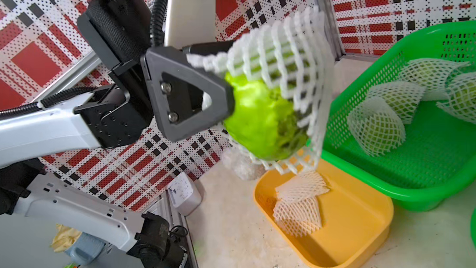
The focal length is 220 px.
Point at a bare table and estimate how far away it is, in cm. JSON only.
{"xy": [260, 247], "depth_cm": 46.8}
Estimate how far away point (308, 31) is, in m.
0.126
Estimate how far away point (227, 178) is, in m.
0.669
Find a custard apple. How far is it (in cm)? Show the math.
Location: (263, 123)
Edge pixels: (239, 143), (280, 91)
Apparent size = sqrt((280 - 239)^2 + (143 - 91)^2) = 66 px
Actual size: about 4.0 cm
Depth = focal length * actual size / apparent size = 220 * 4.0 / 66 = 13.3 cm
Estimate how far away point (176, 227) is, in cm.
62.9
